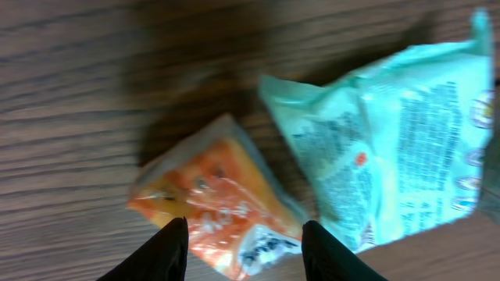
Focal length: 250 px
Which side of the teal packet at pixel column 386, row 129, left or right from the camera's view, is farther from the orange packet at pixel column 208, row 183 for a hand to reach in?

right

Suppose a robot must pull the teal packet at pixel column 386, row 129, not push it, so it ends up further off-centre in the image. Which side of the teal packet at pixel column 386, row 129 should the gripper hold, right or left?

right

